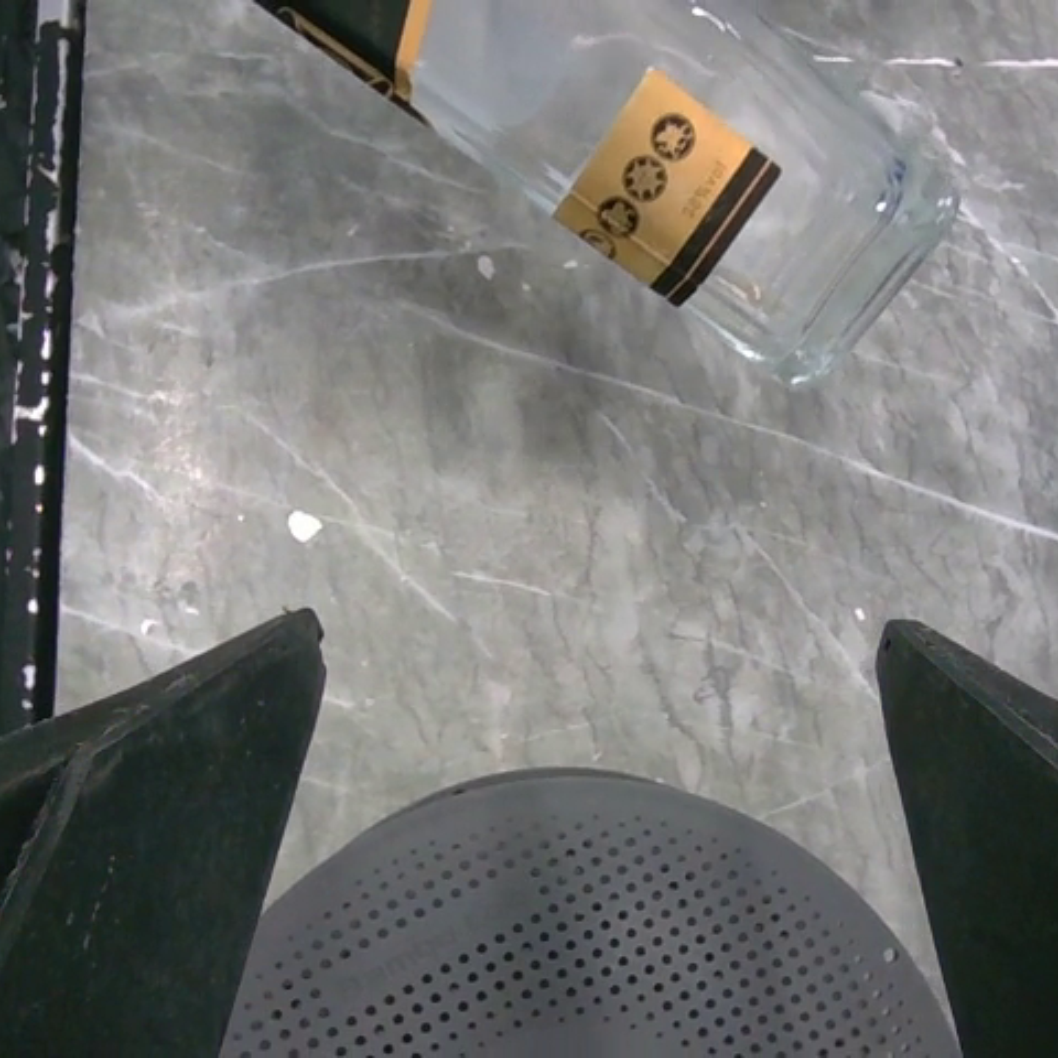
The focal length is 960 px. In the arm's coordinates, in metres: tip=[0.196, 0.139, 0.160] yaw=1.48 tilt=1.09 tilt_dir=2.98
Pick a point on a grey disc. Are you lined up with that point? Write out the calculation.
Grey disc: at (569, 915)
Where the gripper would land if it went straight down: (550, 692)
Error right in the picture ≈ 0.003 m
Error up in the picture ≈ -0.055 m
Picture right, in the arm's axes = (cos(yaw), sin(yaw)) = (cos(1.48), sin(1.48)) = (0.091, 0.996)
Picture up, in the arm's axes = (-sin(yaw), cos(yaw)) = (-0.996, 0.091)
Move = error right * picture right + error up * picture up = 0.003 * (0.091, 0.996) + (-0.055) * (-0.996, 0.091) = (0.055, -0.002) m
Goal = tip + move = (0.196, 0.139) + (0.055, -0.002) = (0.251, 0.137) m
Length of the move = sqrt(0.055^2 + (-0.002)^2) = 0.055 m
Lined up (within 0.02 m)? 0.055 >= 0.02, so no
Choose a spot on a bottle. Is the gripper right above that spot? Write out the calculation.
Bottle: at (642, 109)
Where the gripper would land if it went straight down: (550, 692)
Error right in the picture ≈ 0.012 m
Error up in the picture ≈ 0.119 m
Picture right, in the arm's axes = (cos(yaw), sin(yaw)) = (cos(1.48), sin(1.48)) = (0.091, 0.996)
Picture up, in the arm's axes = (-sin(yaw), cos(yaw)) = (-0.996, 0.091)
Move = error right * picture right + error up * picture up = 0.012 * (0.091, 0.996) + 0.119 * (-0.996, 0.091) = (-0.117, 0.023) m
Goal = tip + move = (0.196, 0.139) + (-0.117, 0.023) = (0.079, 0.162) m
Length of the move = sqrt((-0.117)^2 + 0.023^2) = 0.119 m
Lined up (within 0.02 m)? 0.119 >= 0.02, so no
